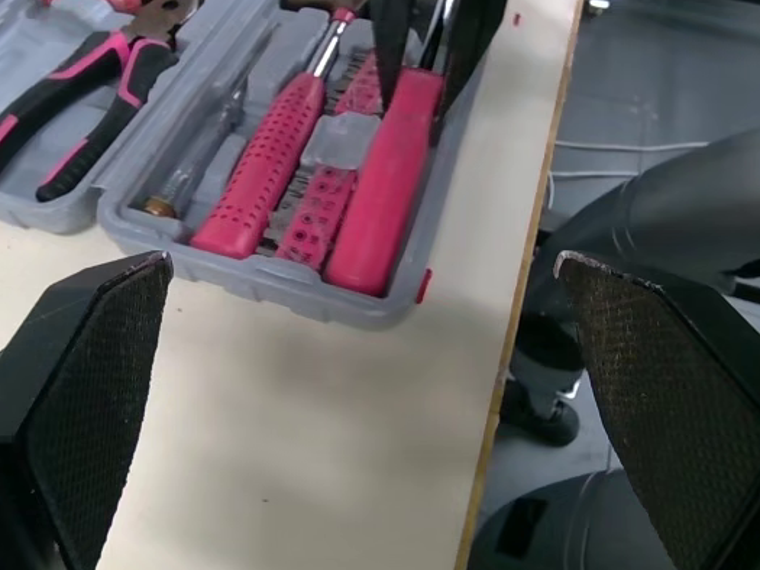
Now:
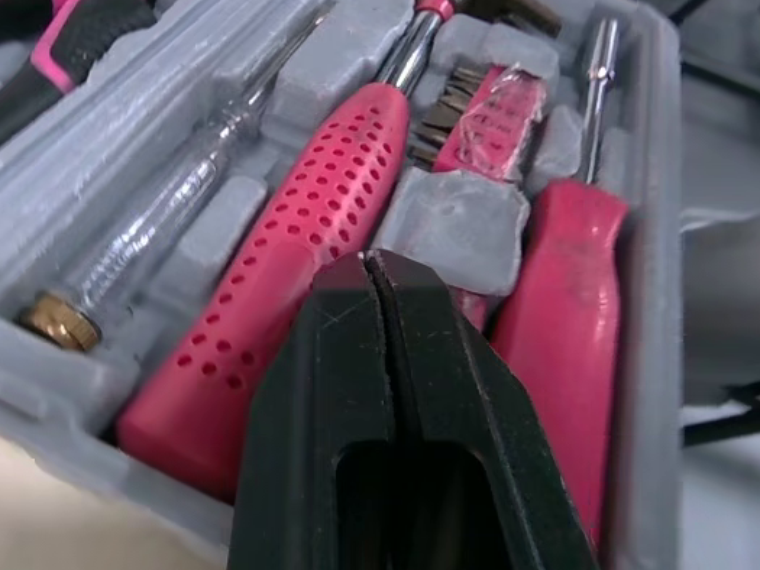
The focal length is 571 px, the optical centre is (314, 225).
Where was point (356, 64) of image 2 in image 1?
[292, 63]
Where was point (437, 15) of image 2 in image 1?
[343, 22]
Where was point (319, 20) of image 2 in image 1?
[271, 40]
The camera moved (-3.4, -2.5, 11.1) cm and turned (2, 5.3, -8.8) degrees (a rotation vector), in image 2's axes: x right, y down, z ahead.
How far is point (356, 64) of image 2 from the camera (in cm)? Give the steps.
Same point in image 1: (292, 63)
Lens distortion: small
Corrected for the turn = (292, 63) rotated by (-2, -5.3, 8.8) degrees = (263, 78)
Shift in x = 263 − 356 = -93 px
Pixels from centre = 263 − 314 = -51 px
Depth = (focal length × move right − pixels from centre × move ahead) / shift = (571 × (-3.4) − (-51) × 11.1) / (-93) = (-1941.4 − (-566.1)) / (-93) = -1375.3 / (-93) = 14.8 cm
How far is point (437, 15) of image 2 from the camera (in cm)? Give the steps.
Same point in image 1: (343, 22)
Lens distortion: small
Corrected for the turn = (343, 22) rotated by (-2, -5.3, 8.8) degrees = (319, 47)
Shift in x = 319 − 437 = -118 px
Pixels from centre = 319 − 314 = 5 px
Depth = (focal length × move right − pixels from centre × move ahead) / shift = (571 × (-3.4) − 5 × 11.1) / (-118) = (-1941.4 − 55.5) / (-118) = -1996.9 / (-118) = 16.9 cm
